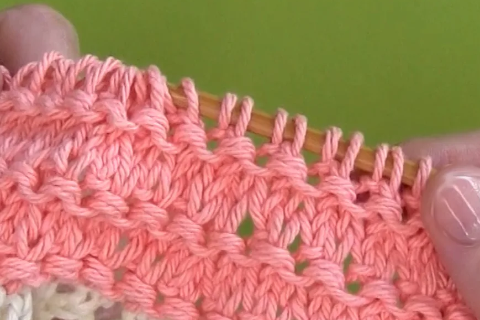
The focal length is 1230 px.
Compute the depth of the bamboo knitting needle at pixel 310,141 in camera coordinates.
Its depth is about 24 centimetres.
